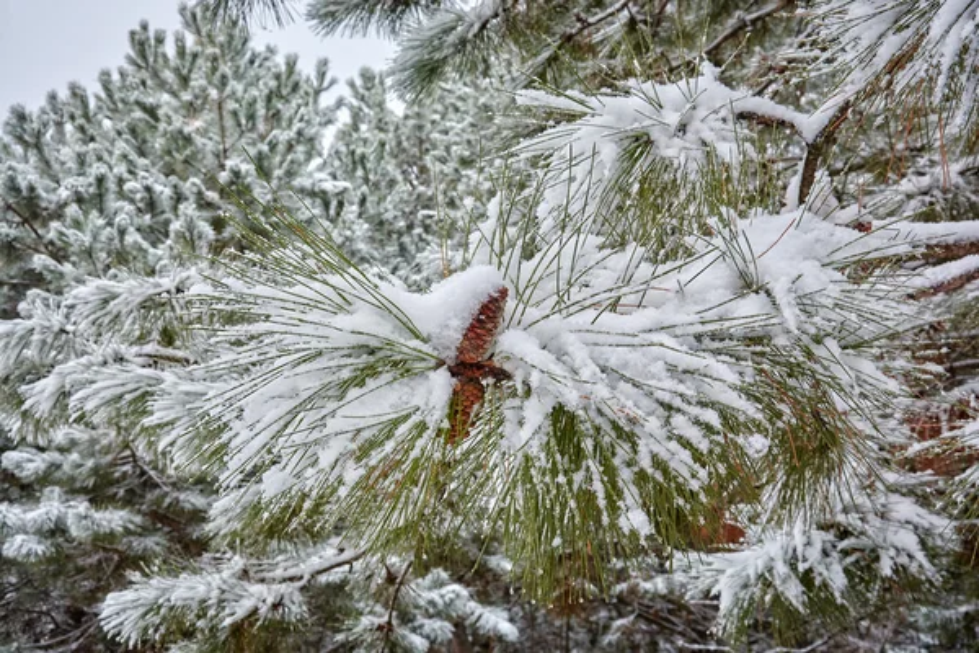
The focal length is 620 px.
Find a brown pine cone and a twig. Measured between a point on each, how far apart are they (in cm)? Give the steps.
Brown pine cone: pixel (482, 328), depth ~ 32.0 cm
Twig: pixel (821, 149), depth ~ 47.8 cm
Gap in the image plane ~ 29.2 cm
Depth gap = 47.8 - 32.0 = 15.8 cm
Straight-line distance = sqrt(gap in the image plane**2 + depth gap**2) = sqrt(29.2**2 + 15.8**2) = 33.2 cm
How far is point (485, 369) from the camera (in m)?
0.331
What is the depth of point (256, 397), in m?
0.319
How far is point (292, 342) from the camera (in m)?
0.325
